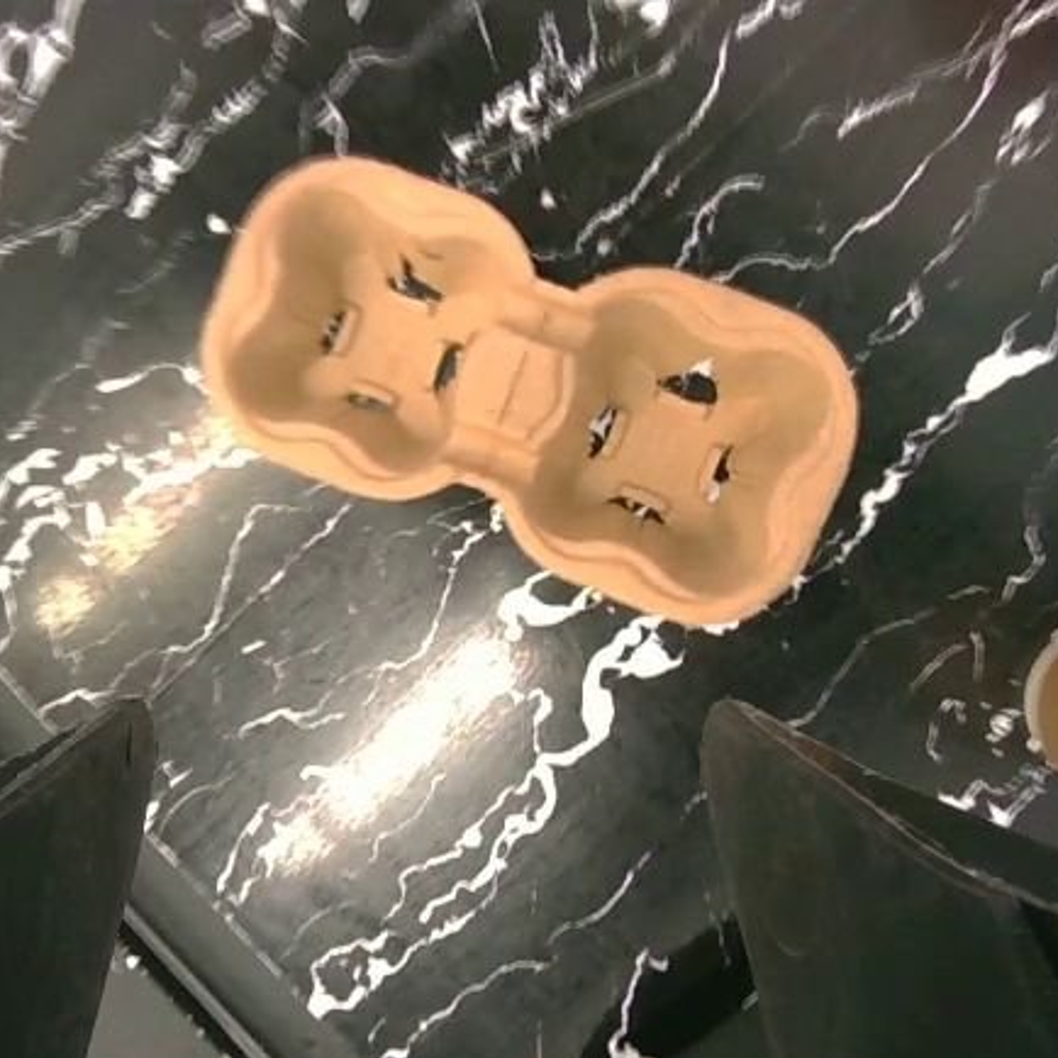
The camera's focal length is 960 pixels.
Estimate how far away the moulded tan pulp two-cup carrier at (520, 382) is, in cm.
31.7
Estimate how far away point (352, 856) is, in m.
0.384
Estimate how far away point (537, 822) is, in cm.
37.0
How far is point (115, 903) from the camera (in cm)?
13.3
